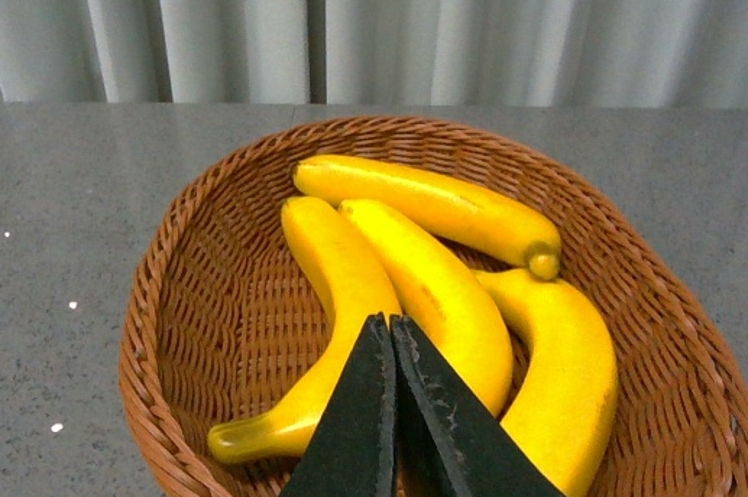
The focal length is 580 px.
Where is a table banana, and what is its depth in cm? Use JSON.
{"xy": [463, 213], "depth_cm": 36.6}
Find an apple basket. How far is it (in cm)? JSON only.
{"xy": [226, 328], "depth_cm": 31.7}
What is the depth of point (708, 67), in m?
0.640
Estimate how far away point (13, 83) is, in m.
0.648
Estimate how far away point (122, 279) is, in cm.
38.0
